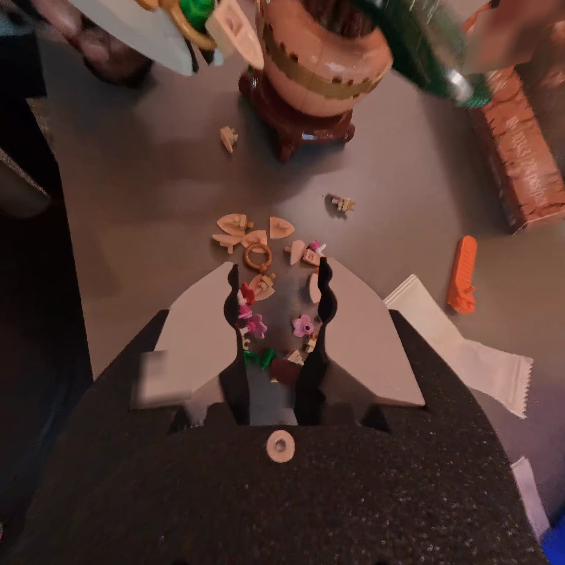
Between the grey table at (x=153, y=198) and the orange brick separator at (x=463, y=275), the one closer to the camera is the grey table.
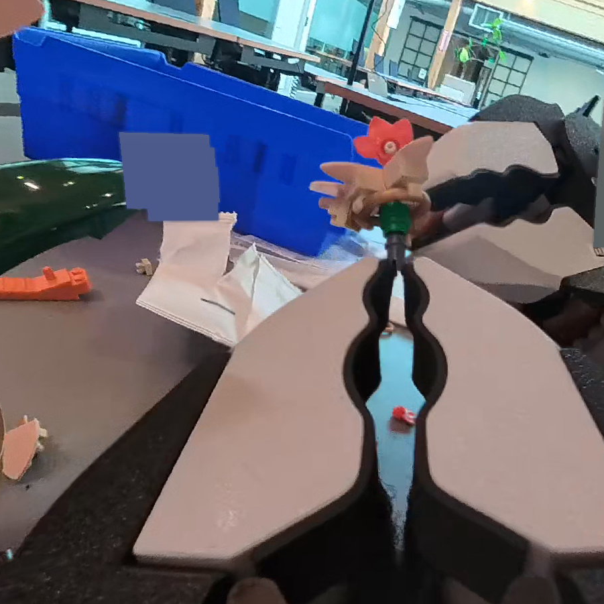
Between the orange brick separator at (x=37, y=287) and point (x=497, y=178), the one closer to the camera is point (x=497, y=178).
